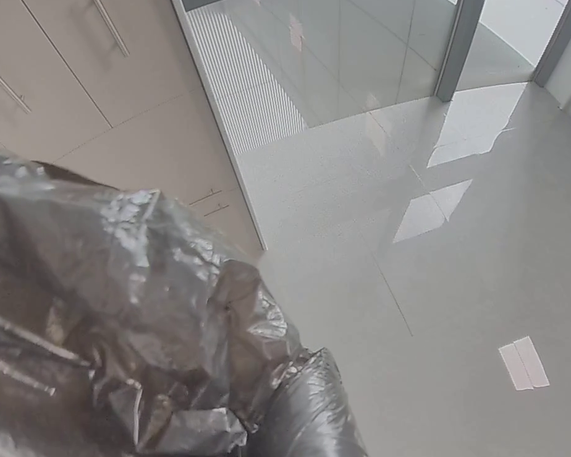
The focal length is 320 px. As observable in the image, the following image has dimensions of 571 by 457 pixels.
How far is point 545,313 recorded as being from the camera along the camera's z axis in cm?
110.5

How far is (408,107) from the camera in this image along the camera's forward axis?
177.3 centimetres

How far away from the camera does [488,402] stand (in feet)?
3.131

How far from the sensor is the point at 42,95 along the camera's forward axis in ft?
1.805

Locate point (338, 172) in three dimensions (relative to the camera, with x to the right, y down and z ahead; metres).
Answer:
(0.252, -0.269, 1.560)

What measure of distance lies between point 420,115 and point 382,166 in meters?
0.466

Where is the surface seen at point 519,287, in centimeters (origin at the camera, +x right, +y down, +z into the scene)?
(99.8, 19.1, 117.8)

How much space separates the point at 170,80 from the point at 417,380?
1.184 m

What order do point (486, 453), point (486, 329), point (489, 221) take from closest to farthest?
point (486, 453) < point (486, 329) < point (489, 221)

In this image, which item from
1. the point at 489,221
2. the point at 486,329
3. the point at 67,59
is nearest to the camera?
the point at 67,59

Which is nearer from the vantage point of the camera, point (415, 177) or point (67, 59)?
point (67, 59)

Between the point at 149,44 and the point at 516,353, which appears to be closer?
the point at 149,44

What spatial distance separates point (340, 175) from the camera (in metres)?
1.551

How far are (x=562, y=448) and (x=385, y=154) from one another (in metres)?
1.527

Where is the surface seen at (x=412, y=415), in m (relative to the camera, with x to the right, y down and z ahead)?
(0.470, 0.644, 0.966)

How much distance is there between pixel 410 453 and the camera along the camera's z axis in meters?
0.894

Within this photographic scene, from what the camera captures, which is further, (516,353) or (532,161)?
(532,161)

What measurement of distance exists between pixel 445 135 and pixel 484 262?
74.1cm

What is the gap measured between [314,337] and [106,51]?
1.065 m

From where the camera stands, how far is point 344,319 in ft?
3.884

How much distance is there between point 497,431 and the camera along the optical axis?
892mm

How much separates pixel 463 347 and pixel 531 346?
31.5 centimetres

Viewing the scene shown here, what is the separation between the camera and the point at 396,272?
4.154 feet
